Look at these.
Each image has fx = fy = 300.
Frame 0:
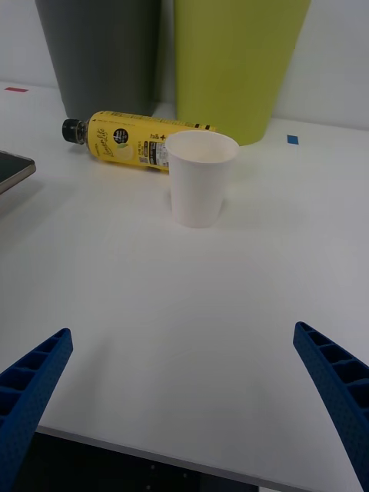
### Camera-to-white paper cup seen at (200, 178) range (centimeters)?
It's 27.6 cm away.

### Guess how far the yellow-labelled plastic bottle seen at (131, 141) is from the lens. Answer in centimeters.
Depth: 37.4 cm.

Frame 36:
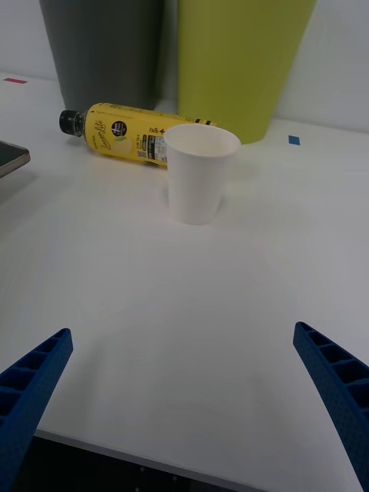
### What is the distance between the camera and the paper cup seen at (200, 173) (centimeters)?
It's 26.8 cm away.

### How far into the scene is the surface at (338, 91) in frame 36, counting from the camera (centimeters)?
About 54.9 cm.

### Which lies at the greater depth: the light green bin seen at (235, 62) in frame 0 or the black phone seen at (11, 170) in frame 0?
I think the light green bin.

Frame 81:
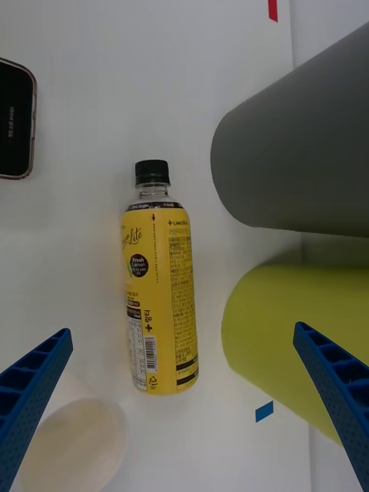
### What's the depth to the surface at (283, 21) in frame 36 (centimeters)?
The depth is 36.3 cm.

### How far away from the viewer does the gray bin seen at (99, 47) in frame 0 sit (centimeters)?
41.5 cm, roughly.

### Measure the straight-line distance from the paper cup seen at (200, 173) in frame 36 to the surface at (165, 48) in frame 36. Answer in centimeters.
I'd say 40.0 cm.

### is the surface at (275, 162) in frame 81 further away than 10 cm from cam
Yes.

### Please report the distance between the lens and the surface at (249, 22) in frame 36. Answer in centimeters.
35.9 cm from the camera.

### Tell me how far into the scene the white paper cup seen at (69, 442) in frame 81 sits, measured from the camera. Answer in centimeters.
The camera is 26.5 cm from the white paper cup seen at (69, 442) in frame 81.

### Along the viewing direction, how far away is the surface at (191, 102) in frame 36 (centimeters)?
The depth is 46.0 cm.

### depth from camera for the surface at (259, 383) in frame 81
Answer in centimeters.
Its depth is about 33.9 cm.

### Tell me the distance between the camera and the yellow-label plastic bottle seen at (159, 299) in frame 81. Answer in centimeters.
About 25.1 cm from the camera.

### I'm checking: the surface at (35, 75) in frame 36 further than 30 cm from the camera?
Yes.

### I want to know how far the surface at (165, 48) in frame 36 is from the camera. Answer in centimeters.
Approximately 53.7 cm.

